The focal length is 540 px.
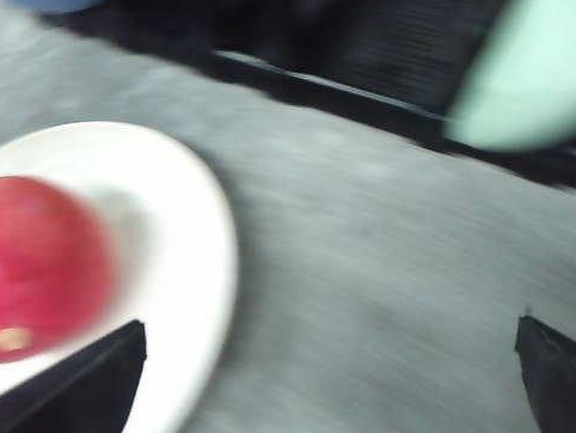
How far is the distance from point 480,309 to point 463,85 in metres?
0.093

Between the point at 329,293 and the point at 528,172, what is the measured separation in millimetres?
104

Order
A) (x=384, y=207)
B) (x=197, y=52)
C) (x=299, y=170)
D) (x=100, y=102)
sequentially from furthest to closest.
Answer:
(x=100, y=102)
(x=197, y=52)
(x=299, y=170)
(x=384, y=207)

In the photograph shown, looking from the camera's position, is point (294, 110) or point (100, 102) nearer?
point (294, 110)

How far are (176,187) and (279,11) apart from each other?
99mm

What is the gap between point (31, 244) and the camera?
211 millimetres

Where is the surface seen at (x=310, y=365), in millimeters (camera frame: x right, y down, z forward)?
(9, 63, 229)

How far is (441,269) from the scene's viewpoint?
0.230m

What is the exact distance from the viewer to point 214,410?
0.766ft

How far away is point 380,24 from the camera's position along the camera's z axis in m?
0.296

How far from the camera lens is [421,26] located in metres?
0.287

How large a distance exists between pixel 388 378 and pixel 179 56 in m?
0.220

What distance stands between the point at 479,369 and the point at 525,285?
40mm

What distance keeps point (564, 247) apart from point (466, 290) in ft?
0.147

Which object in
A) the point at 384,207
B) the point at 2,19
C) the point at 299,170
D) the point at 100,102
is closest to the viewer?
the point at 384,207

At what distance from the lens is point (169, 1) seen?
1.107ft

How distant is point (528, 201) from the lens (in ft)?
0.763

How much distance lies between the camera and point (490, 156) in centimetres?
24.1

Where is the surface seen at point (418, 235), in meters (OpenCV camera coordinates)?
(0.059, 0.008, 0.241)

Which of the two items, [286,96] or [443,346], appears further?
[286,96]

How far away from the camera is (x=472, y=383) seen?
20.7cm

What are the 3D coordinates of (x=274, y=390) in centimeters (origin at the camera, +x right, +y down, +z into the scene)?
(-0.6, 7.3, 22.9)

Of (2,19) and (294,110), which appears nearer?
(294,110)
